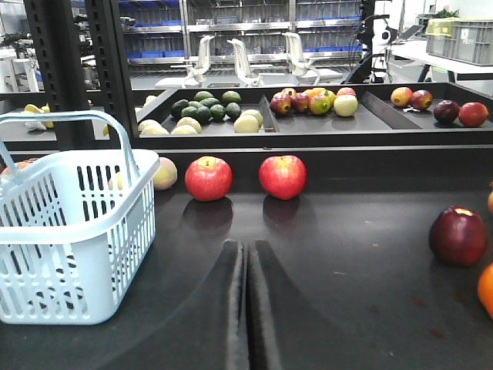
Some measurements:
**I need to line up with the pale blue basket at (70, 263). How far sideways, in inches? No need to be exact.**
8 inches left.

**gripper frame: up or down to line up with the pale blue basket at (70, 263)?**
Down.

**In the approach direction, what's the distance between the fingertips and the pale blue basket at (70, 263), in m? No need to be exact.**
0.27 meters.

